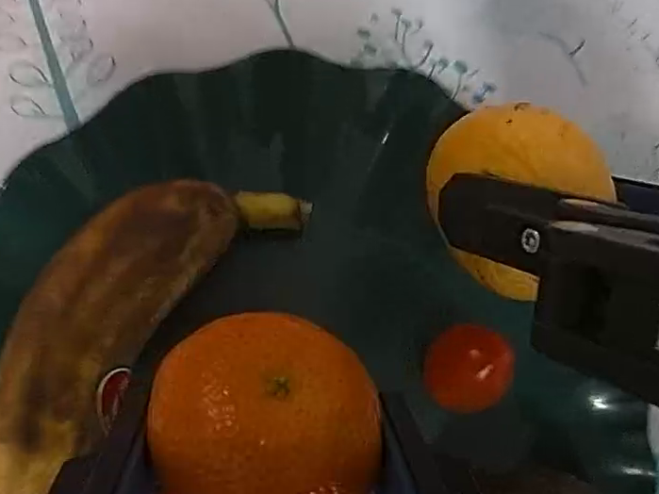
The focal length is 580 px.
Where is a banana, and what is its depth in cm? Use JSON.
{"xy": [115, 280], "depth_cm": 14.3}
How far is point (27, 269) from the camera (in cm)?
15.6
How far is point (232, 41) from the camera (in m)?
0.213
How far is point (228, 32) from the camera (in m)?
0.214
